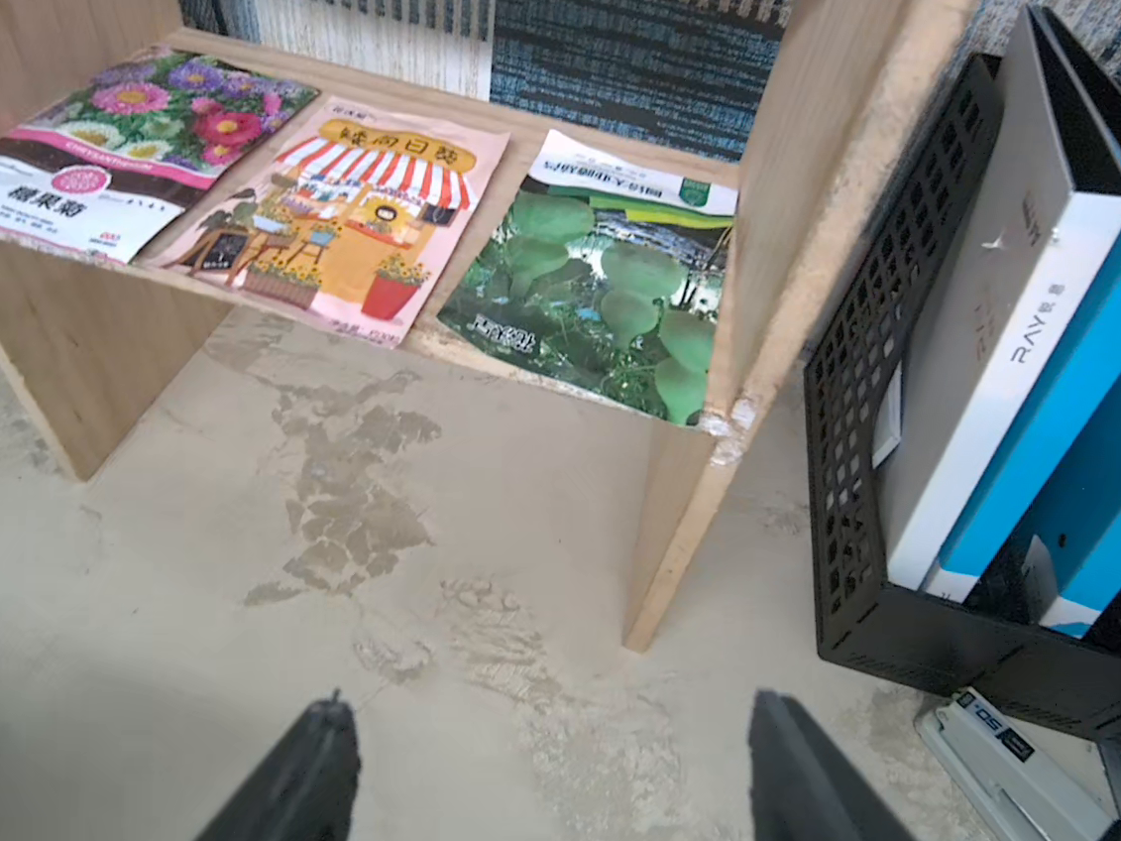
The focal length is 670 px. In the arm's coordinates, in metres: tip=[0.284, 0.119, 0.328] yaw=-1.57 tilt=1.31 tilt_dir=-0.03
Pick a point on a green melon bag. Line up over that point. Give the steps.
Green melon bag: pixel (602, 288)
Spot straight below the gripper: below the picture
Offset right in the picture ≈ 0.030 m
Offset up in the picture ≈ 0.220 m
Picture right, in the arm's axes = (cos(yaw), sin(yaw)) = (cos(-1.57), sin(-1.57)) = (0.001, -1.000)
Picture up, in the arm's axes = (-sin(yaw), cos(yaw)) = (1.000, 0.001)
Move = offset right × picture right + offset up × picture up = 0.030 × (0.001, -1.000) + 0.220 × (1.000, 0.001) = (0.220, -0.030) m
Goal = tip + move = (0.284, 0.119) + (0.220, -0.030) = (0.504, 0.089) m
Length of the move = √(0.220² + (-0.030)²) = 0.222 m
Lined up before moving (within 0.02 m)? 0.222 ≥ 0.02, so no
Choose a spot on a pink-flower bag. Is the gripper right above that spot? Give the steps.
Pink-flower bag: pixel (106, 144)
Spot straight below the gripper: below the picture
Offset right in the picture ≈ -0.224 m
Offset up in the picture ≈ 0.284 m
Picture right, in the arm's axes = (cos(yaw), sin(yaw)) = (cos(-1.57), sin(-1.57)) = (0.001, -1.000)
Picture up, in the arm's axes = (-sin(yaw), cos(yaw)) = (1.000, 0.001)
Move = offset right × picture right + offset up × picture up = -0.224 × (0.001, -1.000) + 0.284 × (1.000, 0.001) = (0.284, 0.224) m
Goal = tip + move = (0.284, 0.119) + (0.284, 0.224) = (0.568, 0.343) m
Length of the move = √(0.284² + 0.224²) = 0.362 m
Lined up (within 0.02 m)? 0.362 ≥ 0.02, so no
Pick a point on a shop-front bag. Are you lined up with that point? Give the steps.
Shop-front bag: pixel (349, 213)
Spot straight below the gripper: below the picture
Offset right in the picture ≈ -0.093 m
Offset up in the picture ≈ 0.247 m
Picture right, in the arm's axes = (cos(yaw), sin(yaw)) = (cos(-1.57), sin(-1.57)) = (0.001, -1.000)
Picture up, in the arm's axes = (-sin(yaw), cos(yaw)) = (1.000, 0.001)
Move = offset right × picture right + offset up × picture up = -0.093 × (0.001, -1.000) + 0.247 × (1.000, 0.001) = (0.247, 0.093) m
Goal = tip + move = (0.284, 0.119) + (0.247, 0.093) = (0.531, 0.212) m
Length of the move = √(0.247² + 0.093²) = 0.264 m
Lined up (within 0.02 m)? 0.264 ≥ 0.02, so no
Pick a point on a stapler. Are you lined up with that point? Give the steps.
Stapler: pixel (1058, 808)
Spot straight below the gripper: below the picture
Offset right in the picture ≈ 0.309 m
Offset up in the picture ≈ 0.084 m
Picture right, in the arm's axes = (cos(yaw), sin(yaw)) = (cos(-1.57), sin(-1.57)) = (0.001, -1.000)
Picture up, in the arm's axes = (-sin(yaw), cos(yaw)) = (1.000, 0.001)
Move = offset right × picture right + offset up × picture up = 0.309 × (0.001, -1.000) + 0.084 × (1.000, 0.001) = (0.084, -0.309) m
Goal = tip + move = (0.284, 0.119) + (0.084, -0.309) = (0.368, -0.190) m
Length of the move = √(0.084² + (-0.309)²) = 0.320 m
Lined up (within 0.02 m)? 0.320 ≥ 0.02, so no
